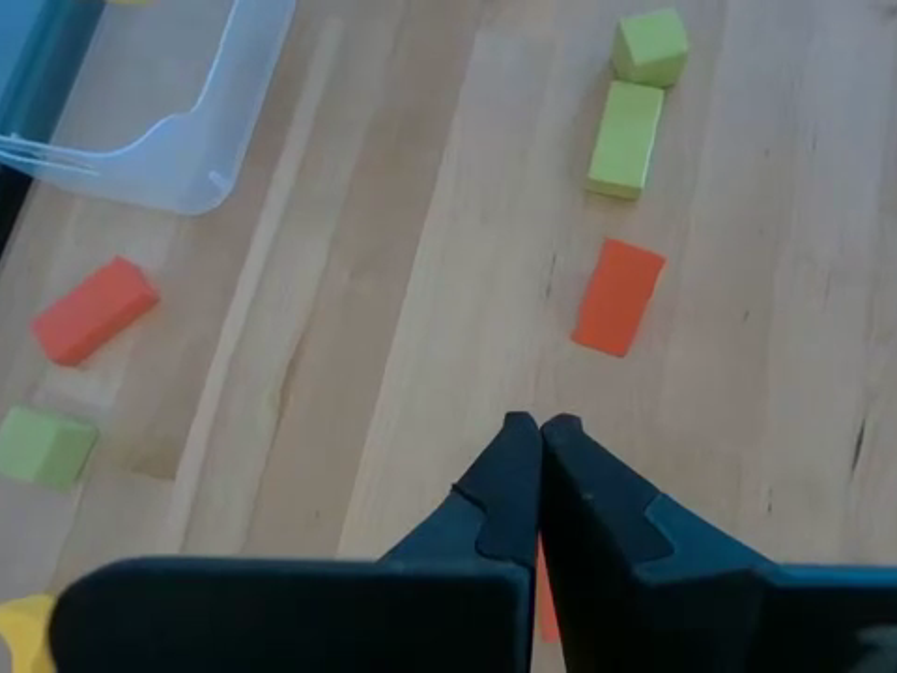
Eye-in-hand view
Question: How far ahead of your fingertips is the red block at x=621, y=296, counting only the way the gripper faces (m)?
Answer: 0.199

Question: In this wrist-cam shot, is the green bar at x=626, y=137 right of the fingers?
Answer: Yes.

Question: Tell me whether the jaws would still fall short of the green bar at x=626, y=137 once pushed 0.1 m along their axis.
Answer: Yes.

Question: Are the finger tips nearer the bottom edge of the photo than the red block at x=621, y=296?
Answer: Yes.

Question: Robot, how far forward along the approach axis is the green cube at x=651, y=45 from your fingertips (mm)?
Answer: 266

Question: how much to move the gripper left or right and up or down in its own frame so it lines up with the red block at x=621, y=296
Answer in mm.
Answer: right 61, then down 27

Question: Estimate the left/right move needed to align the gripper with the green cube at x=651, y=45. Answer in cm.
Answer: right 8.2

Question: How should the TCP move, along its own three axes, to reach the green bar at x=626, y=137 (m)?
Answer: right 0.069, then up 0.048, then forward 0.251

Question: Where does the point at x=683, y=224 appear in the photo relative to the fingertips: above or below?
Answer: Above.

